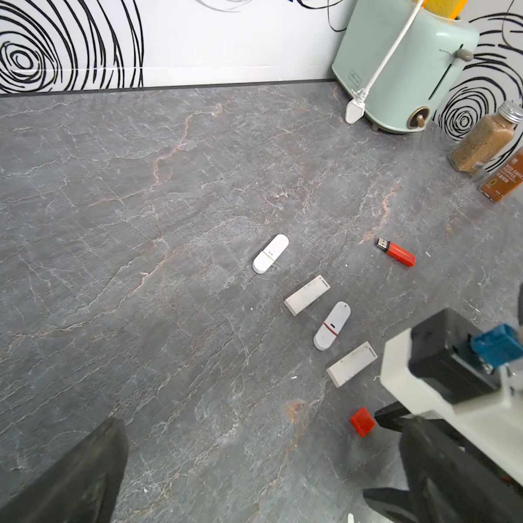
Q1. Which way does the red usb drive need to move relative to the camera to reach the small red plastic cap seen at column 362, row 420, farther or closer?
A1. closer

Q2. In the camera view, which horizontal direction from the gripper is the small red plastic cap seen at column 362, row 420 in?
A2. right

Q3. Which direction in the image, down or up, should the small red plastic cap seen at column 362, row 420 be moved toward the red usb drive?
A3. up

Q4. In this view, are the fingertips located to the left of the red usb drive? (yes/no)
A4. yes

